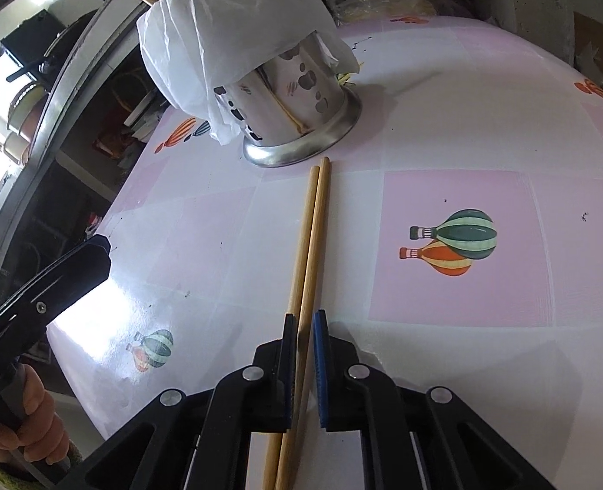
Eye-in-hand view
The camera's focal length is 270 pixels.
Using depth, how far is the steel holder at (297, 113) from the pink table at (457, 113), in cm? Don't use digits.

twelve centimetres

Using depth, how far is the point at (385, 376) from the point at (167, 85), in cm? Don't use digits.

twenty centimetres

Using depth, how far is the point at (271, 114) from the point at (332, 418), in cm? Don't use digits.

nineteen centimetres

Using depth, how far is the point at (427, 232) from the point at (327, 229), in cm? Don't use digits.

six centimetres

I'd like the distance from the camera to the point at (167, 85). Give it in cm. Don't use digits.

fourteen centimetres

